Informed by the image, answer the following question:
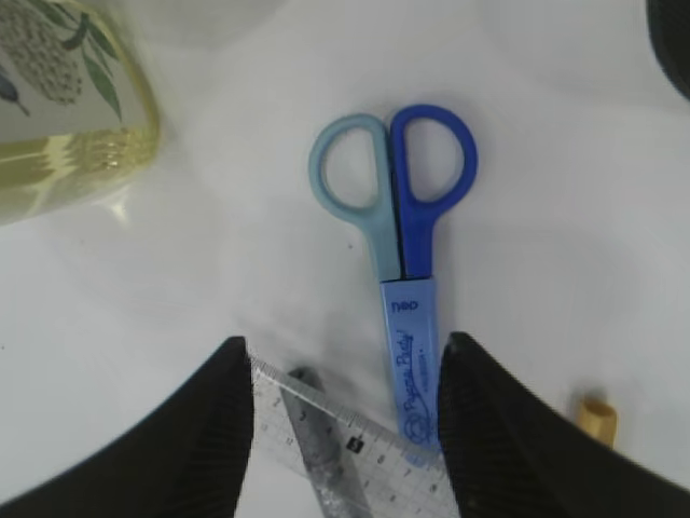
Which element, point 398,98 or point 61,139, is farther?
point 398,98

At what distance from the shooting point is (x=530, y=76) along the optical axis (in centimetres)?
16.2

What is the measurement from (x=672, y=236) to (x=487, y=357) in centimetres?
10.0

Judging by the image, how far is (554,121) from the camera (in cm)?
16.4

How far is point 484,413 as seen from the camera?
8.7 centimetres

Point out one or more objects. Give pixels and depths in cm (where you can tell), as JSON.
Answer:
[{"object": "clear ruler", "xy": [343, 435]}, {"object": "blue scissors", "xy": [400, 244], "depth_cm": 17.5}]

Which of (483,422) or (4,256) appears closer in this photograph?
(483,422)

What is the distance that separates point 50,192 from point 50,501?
97 mm

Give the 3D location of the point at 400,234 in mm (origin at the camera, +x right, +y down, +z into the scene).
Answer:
(17, -1, 174)

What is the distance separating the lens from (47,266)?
0.197 m

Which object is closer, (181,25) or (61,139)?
(61,139)

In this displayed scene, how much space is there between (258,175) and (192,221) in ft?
0.096

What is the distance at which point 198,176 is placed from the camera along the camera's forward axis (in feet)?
0.597

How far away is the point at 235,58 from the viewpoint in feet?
0.564

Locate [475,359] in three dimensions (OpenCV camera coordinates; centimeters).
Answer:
(2.5, 2.3, 10.1)

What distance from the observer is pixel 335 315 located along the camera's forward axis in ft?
0.611

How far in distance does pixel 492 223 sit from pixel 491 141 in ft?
0.086

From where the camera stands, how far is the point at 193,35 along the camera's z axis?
172mm
